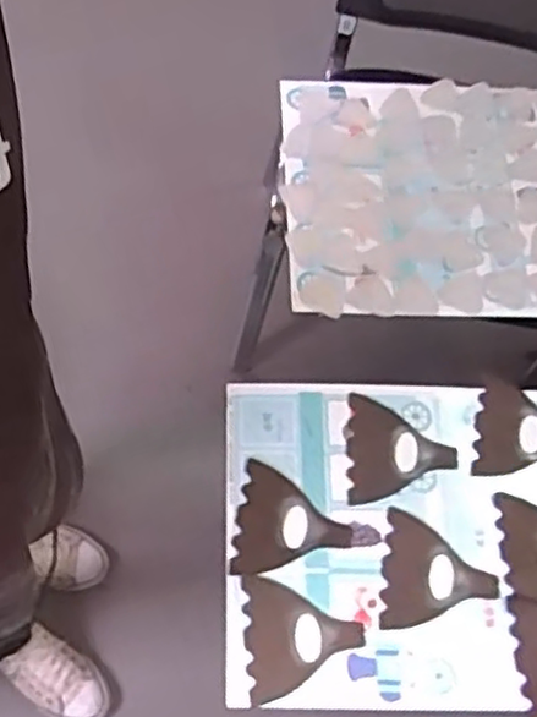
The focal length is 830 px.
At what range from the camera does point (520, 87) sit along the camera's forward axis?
1.335m

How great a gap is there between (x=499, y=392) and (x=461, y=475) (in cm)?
12.5

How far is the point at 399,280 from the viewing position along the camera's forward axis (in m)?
1.157

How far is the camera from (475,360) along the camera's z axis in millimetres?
1651

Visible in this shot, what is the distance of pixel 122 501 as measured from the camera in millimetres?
1457

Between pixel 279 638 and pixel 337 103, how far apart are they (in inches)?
30.14

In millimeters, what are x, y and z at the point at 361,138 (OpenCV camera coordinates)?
(136, -326, 1239)

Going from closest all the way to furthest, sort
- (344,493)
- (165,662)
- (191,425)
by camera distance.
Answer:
(344,493) → (165,662) → (191,425)

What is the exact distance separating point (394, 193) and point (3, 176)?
0.931m

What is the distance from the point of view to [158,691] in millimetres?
1311

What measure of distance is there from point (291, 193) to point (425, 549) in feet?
1.684

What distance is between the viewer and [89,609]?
1.342 meters

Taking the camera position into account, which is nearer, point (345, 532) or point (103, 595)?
point (345, 532)

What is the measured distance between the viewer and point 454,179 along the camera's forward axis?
124.4cm

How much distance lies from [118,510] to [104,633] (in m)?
0.210

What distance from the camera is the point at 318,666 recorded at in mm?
931

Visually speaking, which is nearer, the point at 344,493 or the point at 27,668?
the point at 344,493

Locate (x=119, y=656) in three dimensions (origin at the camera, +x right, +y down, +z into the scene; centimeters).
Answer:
(-24.3, 48.2, 132.4)

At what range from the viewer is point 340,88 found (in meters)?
1.268

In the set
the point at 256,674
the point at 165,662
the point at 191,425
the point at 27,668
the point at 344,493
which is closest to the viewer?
the point at 256,674

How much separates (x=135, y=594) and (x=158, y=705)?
0.582ft

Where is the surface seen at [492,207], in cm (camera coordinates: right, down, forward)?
(32.3, -22.0, 123.1)
